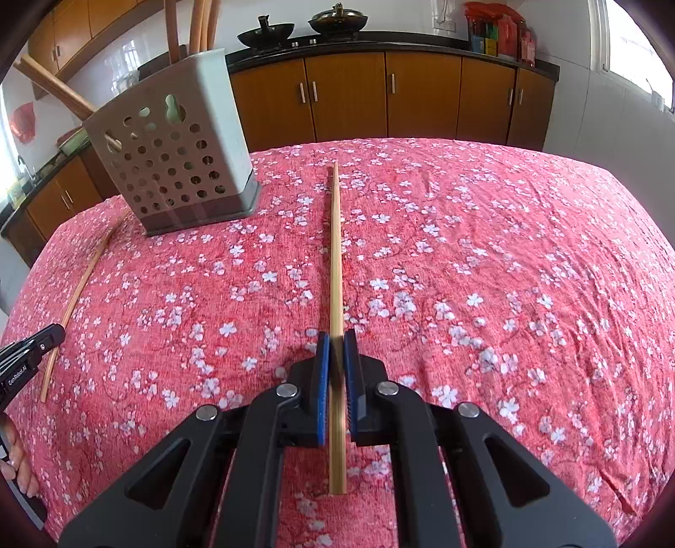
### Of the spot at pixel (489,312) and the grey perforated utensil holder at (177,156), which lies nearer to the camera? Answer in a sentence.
Between the spot at pixel (489,312) and the grey perforated utensil holder at (177,156), the one more in the foreground is the spot at pixel (489,312).

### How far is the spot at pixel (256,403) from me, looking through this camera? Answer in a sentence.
The spot at pixel (256,403) lies at roughly 0.071 m from the camera.

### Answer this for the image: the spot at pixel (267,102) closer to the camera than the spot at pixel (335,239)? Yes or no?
no

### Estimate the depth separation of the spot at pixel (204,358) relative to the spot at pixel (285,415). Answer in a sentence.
The difference in camera distance, the spot at pixel (204,358) minus the spot at pixel (285,415), is 0.058 m.

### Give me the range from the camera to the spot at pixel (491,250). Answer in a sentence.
The scene depth at the spot at pixel (491,250) is 0.163 m.

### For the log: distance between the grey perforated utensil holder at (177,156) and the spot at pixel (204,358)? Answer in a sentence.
The Euclidean distance from the grey perforated utensil holder at (177,156) to the spot at pixel (204,358) measures 0.149 m.

